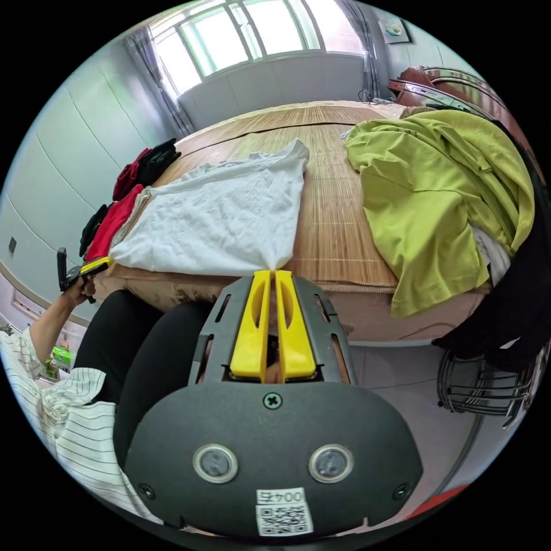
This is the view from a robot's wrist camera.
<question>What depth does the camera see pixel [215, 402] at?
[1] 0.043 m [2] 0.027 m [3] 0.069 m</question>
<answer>1</answer>
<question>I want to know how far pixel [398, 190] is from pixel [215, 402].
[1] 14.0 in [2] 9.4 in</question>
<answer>1</answer>
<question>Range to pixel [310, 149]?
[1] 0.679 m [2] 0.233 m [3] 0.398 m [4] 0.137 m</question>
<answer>3</answer>
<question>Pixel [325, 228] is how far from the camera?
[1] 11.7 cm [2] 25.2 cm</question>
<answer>2</answer>
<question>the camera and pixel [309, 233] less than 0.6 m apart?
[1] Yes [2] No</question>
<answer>1</answer>
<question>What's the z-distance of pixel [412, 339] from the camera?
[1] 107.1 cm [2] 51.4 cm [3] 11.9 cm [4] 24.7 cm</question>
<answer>4</answer>
